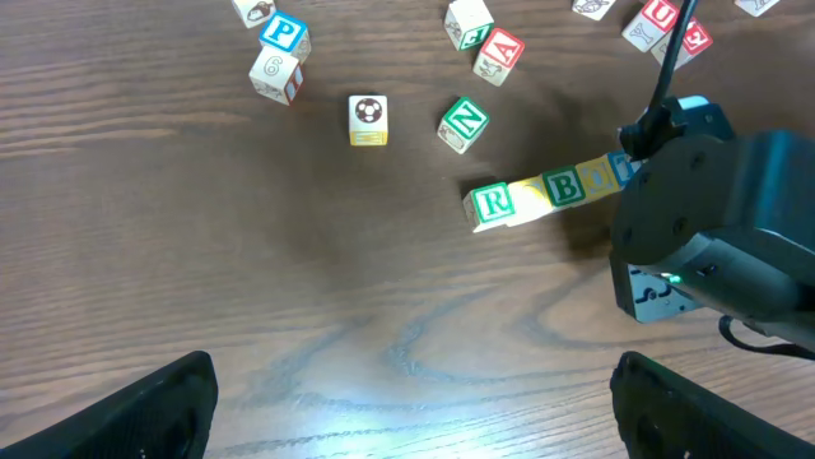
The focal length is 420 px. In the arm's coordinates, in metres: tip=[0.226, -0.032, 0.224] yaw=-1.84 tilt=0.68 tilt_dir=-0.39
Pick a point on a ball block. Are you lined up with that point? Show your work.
Ball block: at (367, 117)
Going straight down, the gripper lands at: (378, 339)
Offset right in the image ≈ -0.014 m
Offset up in the image ≈ 0.167 m
Image right, in the arm's axes = (cos(yaw), sin(yaw)) = (cos(-1.84), sin(-1.84)) = (-0.266, -0.964)
Image up, in the arm's axes = (-sin(yaw), cos(yaw)) = (0.964, -0.266)
Move = offset right × image right + offset up × image up = -0.014 × (-0.266, -0.964) + 0.167 × (0.964, -0.266) = (0.165, -0.031) m
Target = tip + move = (0.226, -0.032) + (0.165, -0.031) = (0.391, -0.063) m
Distance to move = √(0.165² + (-0.031)²) = 0.168 m
Lined up (within 0.02 m)? 0.168 ≥ 0.02, so no
